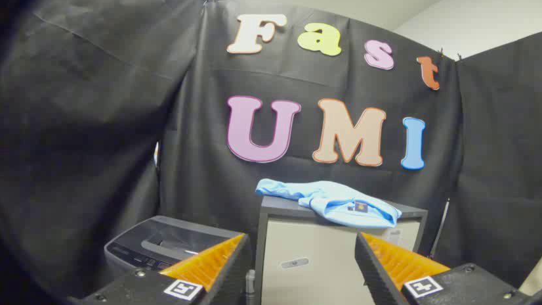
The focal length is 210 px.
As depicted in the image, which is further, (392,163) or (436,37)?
(436,37)

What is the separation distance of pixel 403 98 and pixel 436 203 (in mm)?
675

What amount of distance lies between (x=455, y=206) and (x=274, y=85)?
4.031 ft

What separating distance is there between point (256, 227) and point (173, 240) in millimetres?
358

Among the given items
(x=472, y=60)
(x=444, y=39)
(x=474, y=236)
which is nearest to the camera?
(x=474, y=236)

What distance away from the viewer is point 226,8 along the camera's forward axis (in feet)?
2.990

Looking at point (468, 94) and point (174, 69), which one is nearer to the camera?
point (174, 69)

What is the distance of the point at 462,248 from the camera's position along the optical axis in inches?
28.43

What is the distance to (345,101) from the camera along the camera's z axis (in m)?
0.876

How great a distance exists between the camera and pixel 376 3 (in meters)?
1.662

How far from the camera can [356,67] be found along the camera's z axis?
0.909 meters

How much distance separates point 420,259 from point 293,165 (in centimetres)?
78.8

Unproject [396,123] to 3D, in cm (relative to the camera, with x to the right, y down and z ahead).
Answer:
(58.5, -15.9, 87.8)

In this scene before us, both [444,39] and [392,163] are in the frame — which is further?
[444,39]

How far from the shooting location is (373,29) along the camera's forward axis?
38.01 inches

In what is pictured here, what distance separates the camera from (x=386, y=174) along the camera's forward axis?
861 mm

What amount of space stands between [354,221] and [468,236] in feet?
3.423

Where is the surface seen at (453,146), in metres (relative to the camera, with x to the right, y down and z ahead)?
(1.001, -0.030, 0.880)

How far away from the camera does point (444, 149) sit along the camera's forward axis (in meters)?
0.868

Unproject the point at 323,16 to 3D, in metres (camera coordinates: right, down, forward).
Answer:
(0.253, -0.874, 0.952)

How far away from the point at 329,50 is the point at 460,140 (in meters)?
0.965

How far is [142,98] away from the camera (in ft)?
2.141

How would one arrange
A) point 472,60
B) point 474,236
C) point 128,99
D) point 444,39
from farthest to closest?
1. point 444,39
2. point 472,60
3. point 474,236
4. point 128,99
